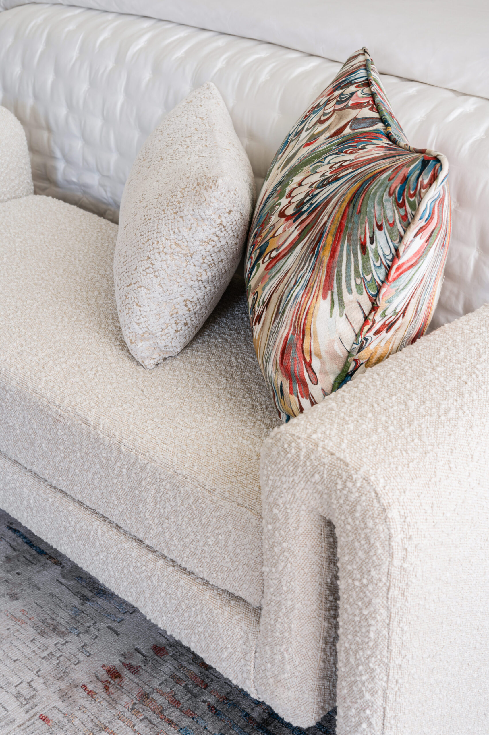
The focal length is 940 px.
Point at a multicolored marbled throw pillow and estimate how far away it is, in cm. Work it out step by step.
Position in the image: (342, 243)
Endpoints: (299, 413), (369, 54)
Apparent span = sqrt((369 - 299)^2 + (413 - 54)^2) = 366 px
Real span: about 46.3 cm
Depth = focal length * real span / apparent span = 940 * 46.3 / 366 = 118.9 cm
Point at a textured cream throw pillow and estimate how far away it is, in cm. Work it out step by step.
Position in the image: (180, 226)
Endpoints: (149, 367), (213, 84)
Apparent span = sqrt((213 - 149)^2 + (367 - 84)^2) = 290 px
Real span: about 44.3 cm
Depth = focal length * real span / apparent span = 940 * 44.3 / 290 = 143.6 cm
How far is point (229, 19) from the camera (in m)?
1.895
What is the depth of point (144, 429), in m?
1.309
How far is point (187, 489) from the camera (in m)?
1.224
